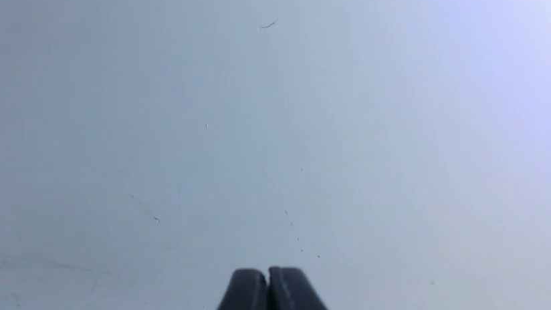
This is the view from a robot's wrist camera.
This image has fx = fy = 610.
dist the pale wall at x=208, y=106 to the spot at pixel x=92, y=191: 9.1 inches.
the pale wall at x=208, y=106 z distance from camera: 33.4 inches.
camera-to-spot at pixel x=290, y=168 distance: 32.8 inches.
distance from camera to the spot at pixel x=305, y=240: 33.2 inches.
